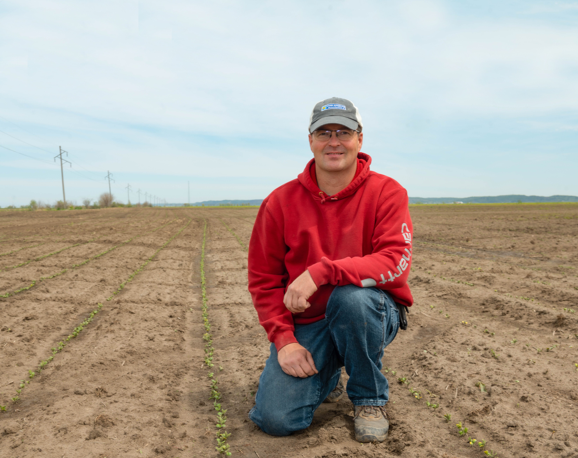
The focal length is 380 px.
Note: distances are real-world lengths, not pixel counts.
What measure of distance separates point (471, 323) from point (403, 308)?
6.92 feet

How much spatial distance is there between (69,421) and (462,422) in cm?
244

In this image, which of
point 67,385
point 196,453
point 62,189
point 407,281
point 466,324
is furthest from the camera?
point 62,189

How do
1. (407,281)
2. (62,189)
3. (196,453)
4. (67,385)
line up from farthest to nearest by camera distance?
(62,189), (407,281), (67,385), (196,453)

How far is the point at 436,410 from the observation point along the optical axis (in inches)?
98.9

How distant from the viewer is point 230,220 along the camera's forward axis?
26248 millimetres

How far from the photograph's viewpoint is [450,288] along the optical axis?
561 cm

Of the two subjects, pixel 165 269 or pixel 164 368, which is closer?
pixel 164 368

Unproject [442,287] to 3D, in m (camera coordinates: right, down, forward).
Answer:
(2.30, 0.88, 5.69)

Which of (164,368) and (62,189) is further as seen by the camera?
(62,189)

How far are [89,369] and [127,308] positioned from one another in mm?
1728

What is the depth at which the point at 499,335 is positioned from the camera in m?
3.72

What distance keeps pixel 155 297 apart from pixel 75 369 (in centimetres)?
234

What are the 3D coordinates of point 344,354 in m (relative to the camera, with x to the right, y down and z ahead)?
(0.33, 0.75, 2.26)

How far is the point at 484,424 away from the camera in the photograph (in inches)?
90.8

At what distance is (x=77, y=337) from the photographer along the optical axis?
3918mm

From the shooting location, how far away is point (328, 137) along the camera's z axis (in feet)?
8.07

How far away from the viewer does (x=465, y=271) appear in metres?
6.76

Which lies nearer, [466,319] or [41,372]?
[41,372]

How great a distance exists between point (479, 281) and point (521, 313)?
176 centimetres

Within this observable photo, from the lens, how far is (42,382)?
9.65ft

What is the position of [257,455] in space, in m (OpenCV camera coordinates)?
(-0.17, 1.24, 2.07)

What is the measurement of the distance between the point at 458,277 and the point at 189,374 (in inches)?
191
